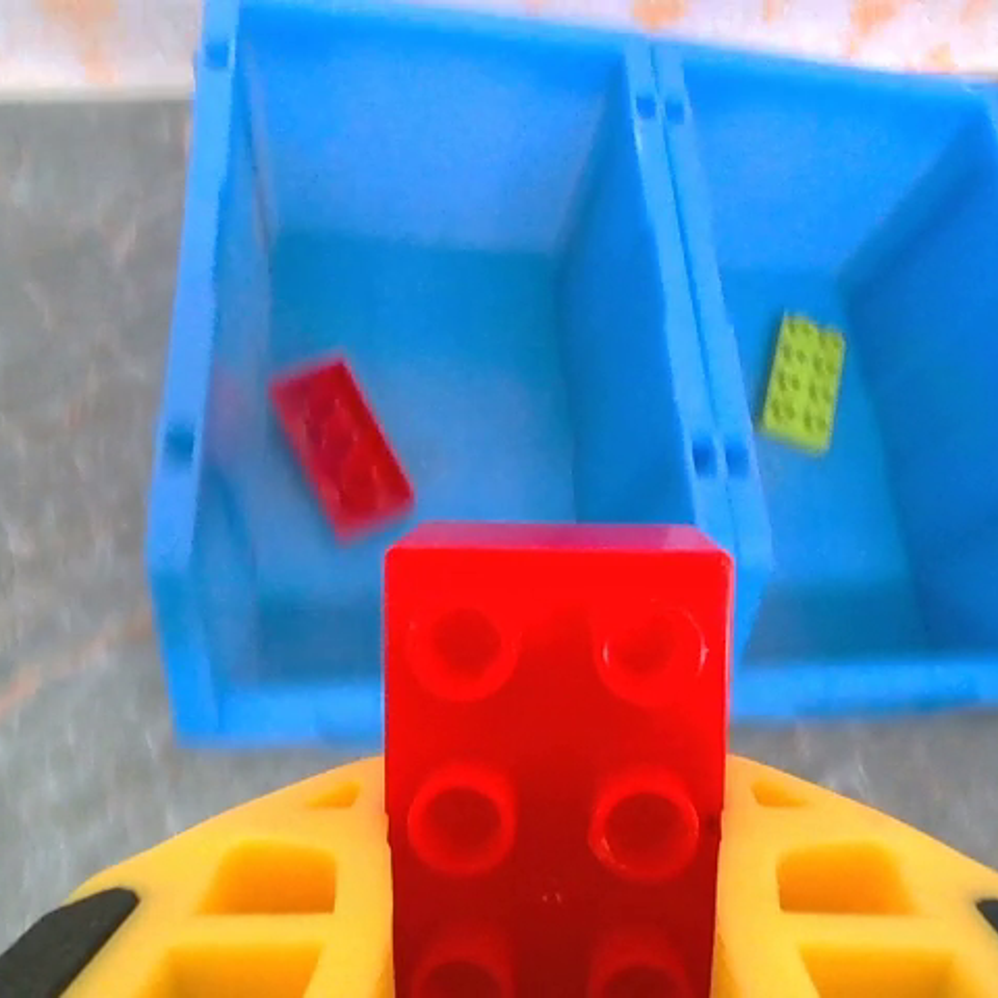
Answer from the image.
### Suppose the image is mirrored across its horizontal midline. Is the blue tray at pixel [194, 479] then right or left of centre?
Left.

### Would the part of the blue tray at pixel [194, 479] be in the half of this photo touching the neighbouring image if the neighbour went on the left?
Yes.

